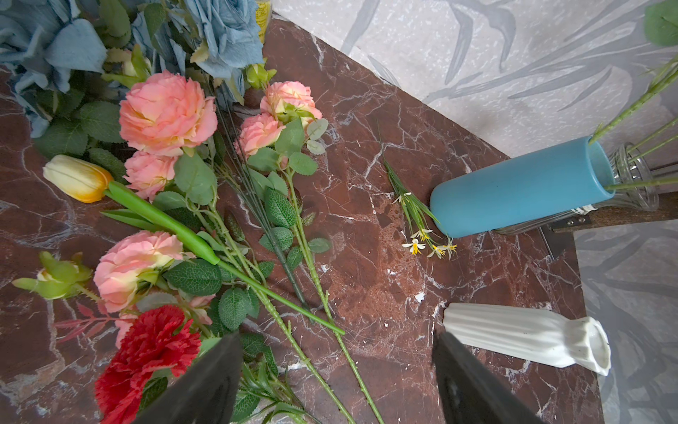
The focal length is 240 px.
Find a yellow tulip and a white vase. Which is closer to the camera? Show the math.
Yellow tulip: at (81, 178), depth ≈ 20.6 cm
White vase: at (533, 334), depth ≈ 28.3 cm
Depths: 20.6 < 28.3
Closer: yellow tulip
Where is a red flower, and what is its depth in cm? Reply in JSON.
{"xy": [154, 349], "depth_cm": 16.3}
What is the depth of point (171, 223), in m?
0.217
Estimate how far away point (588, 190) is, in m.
0.265
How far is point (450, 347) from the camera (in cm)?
8.0
